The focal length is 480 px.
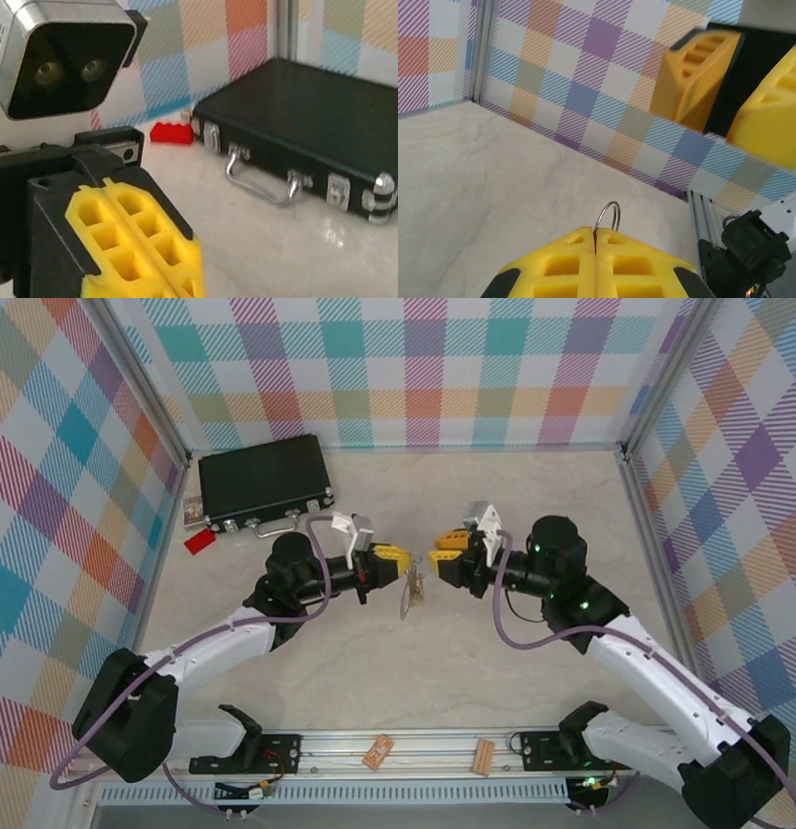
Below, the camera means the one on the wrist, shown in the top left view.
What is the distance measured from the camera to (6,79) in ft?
0.496

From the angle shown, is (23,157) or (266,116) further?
(266,116)

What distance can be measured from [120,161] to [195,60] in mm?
689

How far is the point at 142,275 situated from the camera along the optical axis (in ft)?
0.510

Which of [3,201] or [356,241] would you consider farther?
[356,241]

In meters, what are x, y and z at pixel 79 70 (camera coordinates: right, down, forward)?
(-0.041, -0.027, 0.162)

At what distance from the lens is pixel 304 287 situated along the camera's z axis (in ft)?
1.588

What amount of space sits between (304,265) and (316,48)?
484 mm

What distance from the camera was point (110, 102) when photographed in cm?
80.7

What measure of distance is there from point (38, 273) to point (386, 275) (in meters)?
0.415

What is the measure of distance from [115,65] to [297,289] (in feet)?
1.240

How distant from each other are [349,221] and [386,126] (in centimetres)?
12.5

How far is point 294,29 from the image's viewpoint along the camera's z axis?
2.957 feet

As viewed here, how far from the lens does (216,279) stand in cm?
50.1

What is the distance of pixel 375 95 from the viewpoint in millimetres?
656

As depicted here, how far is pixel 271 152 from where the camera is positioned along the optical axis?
0.602 m

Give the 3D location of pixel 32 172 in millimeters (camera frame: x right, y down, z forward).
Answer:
(-63, 9, 173)

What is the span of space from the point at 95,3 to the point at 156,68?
678 mm

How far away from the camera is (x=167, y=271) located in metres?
0.157

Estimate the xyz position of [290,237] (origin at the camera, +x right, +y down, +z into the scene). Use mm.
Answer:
(103, 99, 544)

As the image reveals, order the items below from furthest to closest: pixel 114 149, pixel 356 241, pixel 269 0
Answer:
pixel 269 0
pixel 356 241
pixel 114 149

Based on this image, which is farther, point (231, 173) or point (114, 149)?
point (231, 173)

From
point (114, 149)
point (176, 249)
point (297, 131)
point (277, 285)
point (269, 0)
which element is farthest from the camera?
point (269, 0)
